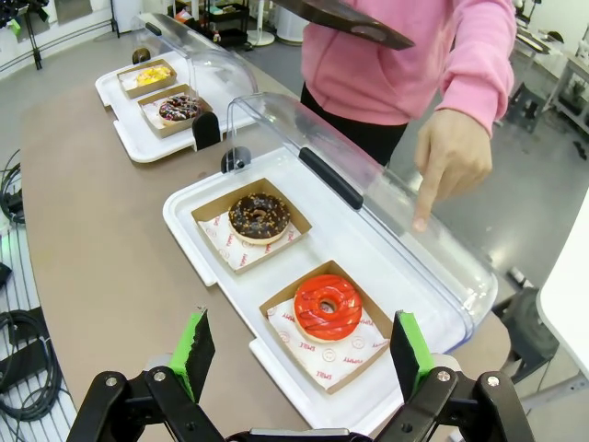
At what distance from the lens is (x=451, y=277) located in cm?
29.2

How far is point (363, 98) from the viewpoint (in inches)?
25.36

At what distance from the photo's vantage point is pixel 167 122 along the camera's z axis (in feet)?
2.105

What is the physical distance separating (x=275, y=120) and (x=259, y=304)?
0.803 ft

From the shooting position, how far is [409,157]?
2099 millimetres

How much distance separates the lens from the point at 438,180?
30.4cm

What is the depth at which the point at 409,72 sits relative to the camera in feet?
1.837

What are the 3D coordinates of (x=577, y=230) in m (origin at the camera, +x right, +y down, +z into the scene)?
(0.750, 0.005, 0.659)

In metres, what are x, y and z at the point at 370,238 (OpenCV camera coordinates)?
(0.124, 0.017, 0.541)

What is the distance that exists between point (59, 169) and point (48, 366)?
0.401 m

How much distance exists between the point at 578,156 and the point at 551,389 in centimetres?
355.1

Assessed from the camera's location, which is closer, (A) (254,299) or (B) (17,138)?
(A) (254,299)

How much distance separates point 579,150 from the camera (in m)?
2.838

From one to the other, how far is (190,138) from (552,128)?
13.636 ft

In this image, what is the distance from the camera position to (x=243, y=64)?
588 millimetres

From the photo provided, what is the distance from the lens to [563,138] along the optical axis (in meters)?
2.906

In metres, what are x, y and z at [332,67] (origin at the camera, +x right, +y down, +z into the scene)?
(0.075, -0.327, 0.621)

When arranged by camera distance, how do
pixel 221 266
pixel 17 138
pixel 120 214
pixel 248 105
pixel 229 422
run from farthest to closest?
pixel 17 138 → pixel 120 214 → pixel 221 266 → pixel 248 105 → pixel 229 422

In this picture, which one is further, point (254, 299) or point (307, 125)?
point (254, 299)

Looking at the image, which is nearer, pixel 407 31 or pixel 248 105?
pixel 248 105

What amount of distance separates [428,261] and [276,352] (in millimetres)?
218

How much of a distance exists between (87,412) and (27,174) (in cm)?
74.8

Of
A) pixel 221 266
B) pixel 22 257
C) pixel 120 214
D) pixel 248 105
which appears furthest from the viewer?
pixel 22 257
